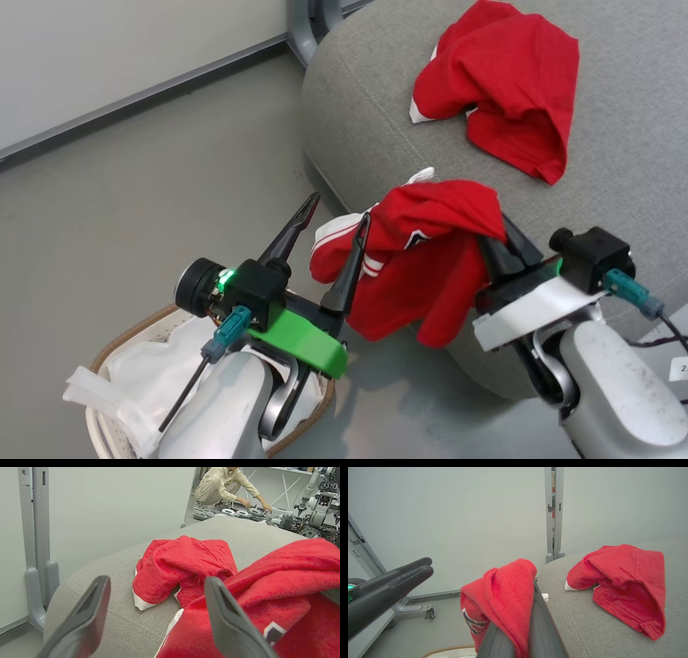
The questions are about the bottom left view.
**Question:** Pick the farther one: point column 107, row 474 or point column 141, row 653.
**Answer:** Point column 107, row 474.

**Question:** Which is nearer in depth, point column 33, row 540 or point column 221, row 565?
**Answer:** Point column 221, row 565.

**Question:** Can you measure point column 259, row 545 to point column 275, row 613?
**Answer:** 68.0 cm.

**Question:** From where this photo was taken, how far away is point column 58, row 520?
**Answer:** 68.9 cm.

**Question:** Let me check the distance from point column 58, row 520 to point column 141, row 653.
**Answer:** 51.8 cm.

**Question:** Judging from the image, how far is point column 107, row 474 from point column 221, row 565?
**Answer:** 59.7 cm.

**Question:** How far off is point column 259, row 545 from whoever took this picture?
**Answer:** 76.5 cm.

